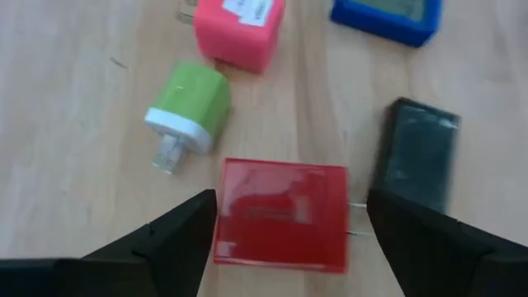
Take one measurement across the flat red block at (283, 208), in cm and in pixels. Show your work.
Physical span ≈ 4.5 cm
Edges: (279, 267), (287, 162)
Span in pixels = sqrt((287 - 279)^2 + (267 - 162)^2) = 105 px
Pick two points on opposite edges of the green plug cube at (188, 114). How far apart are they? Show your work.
Physical span ≈ 5.9 cm
Edges: (155, 165), (218, 71)
Span in pixels = sqrt((218 - 155)^2 + (165 - 71)^2) = 113 px
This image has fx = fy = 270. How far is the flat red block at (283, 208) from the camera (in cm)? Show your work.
Depth = focal length * physical span / span in pixels = 270 * 4.5 / 105 = 11.6 cm
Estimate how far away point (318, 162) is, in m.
0.150
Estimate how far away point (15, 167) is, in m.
0.139
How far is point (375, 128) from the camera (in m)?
0.158
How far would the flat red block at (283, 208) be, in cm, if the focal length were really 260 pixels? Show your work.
Depth = focal length * physical span / span in pixels = 260 * 4.5 / 105 = 11.1 cm
